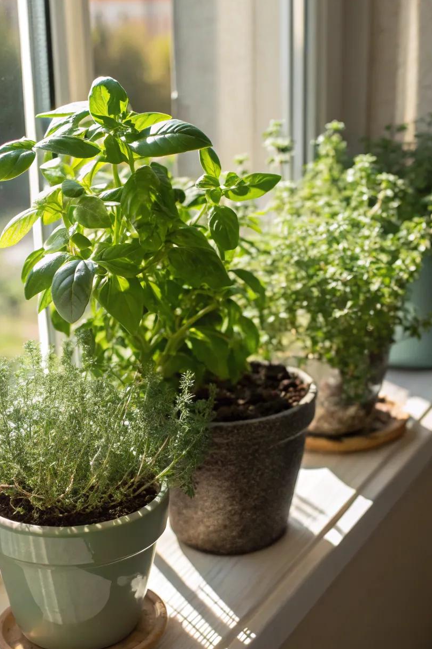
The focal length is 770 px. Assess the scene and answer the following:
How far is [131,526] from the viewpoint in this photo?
2.32 feet

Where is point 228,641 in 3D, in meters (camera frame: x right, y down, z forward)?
(0.01, 0.33, 0.81)

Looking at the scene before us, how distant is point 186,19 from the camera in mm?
1374

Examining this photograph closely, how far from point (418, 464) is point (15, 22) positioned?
89 cm

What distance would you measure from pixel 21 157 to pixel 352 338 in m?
0.61

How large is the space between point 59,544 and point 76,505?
0.04 meters

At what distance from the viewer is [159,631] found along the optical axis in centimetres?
80

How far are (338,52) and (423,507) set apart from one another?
0.97m

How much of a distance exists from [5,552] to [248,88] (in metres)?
1.10

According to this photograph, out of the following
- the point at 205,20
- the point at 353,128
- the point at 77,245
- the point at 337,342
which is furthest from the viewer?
the point at 353,128

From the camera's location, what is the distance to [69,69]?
3.31 ft

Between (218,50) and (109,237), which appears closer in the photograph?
(109,237)

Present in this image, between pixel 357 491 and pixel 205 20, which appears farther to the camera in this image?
pixel 205 20

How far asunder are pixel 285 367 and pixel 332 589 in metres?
0.31

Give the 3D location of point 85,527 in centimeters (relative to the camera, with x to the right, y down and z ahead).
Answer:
(-12, 18, 69)

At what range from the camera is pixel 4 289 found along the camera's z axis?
100 centimetres

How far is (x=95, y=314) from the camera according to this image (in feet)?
2.82

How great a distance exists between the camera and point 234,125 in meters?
1.51

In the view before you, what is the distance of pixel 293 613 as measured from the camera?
0.88 m

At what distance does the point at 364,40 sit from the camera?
1699mm

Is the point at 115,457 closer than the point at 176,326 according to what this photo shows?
Yes

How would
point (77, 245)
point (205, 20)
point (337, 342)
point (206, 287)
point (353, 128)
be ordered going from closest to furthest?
point (77, 245), point (206, 287), point (337, 342), point (205, 20), point (353, 128)

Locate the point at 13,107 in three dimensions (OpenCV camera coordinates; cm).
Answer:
(-26, -28, 96)
